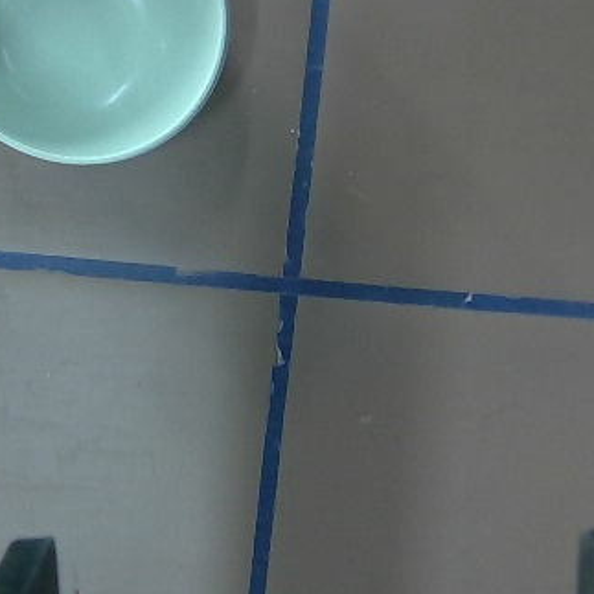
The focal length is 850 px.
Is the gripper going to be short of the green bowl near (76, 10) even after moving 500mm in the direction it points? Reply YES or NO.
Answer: NO
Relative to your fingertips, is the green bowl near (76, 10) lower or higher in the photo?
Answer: higher
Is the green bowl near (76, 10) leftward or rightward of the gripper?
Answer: left
